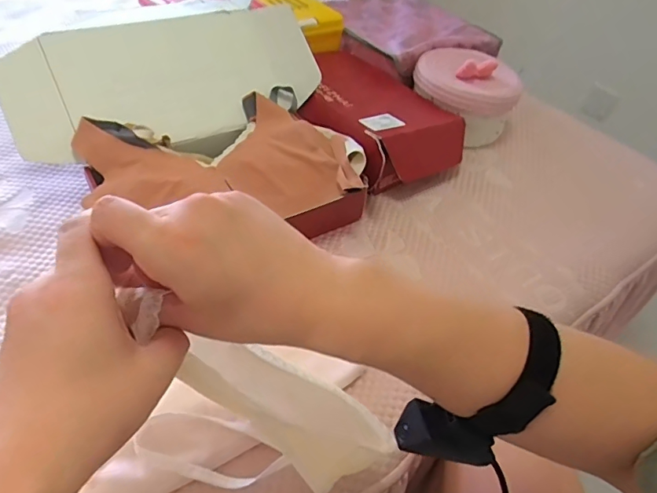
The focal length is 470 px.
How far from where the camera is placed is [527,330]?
283mm

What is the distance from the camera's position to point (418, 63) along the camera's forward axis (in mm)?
899

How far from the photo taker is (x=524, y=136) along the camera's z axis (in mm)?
950

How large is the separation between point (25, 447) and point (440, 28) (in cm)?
103.2

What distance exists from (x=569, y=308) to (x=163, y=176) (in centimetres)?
58.1

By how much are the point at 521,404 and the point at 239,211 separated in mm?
201

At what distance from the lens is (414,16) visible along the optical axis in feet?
3.53

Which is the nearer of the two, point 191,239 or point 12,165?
point 191,239

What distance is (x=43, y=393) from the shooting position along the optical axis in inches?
8.10

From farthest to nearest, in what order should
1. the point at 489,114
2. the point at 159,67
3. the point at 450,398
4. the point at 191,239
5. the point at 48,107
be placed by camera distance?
the point at 489,114, the point at 159,67, the point at 48,107, the point at 450,398, the point at 191,239

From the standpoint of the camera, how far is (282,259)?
0.26 meters

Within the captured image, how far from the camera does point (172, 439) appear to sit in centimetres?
44.6

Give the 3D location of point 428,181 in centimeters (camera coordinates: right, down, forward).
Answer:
(17.5, -11.3, 81.3)

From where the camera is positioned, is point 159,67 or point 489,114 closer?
point 159,67

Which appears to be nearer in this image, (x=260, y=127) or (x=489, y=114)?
(x=260, y=127)

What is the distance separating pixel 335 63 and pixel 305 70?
153mm

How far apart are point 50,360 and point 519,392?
249mm

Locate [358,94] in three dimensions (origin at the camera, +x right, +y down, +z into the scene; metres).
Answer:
(0.056, -0.282, 0.864)

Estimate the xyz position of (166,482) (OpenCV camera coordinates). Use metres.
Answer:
(-0.149, 0.217, 0.428)

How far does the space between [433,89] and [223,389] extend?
0.70 metres

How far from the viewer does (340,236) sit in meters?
0.71

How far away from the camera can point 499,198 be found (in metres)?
0.79

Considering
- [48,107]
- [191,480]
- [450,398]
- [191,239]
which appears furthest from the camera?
[48,107]
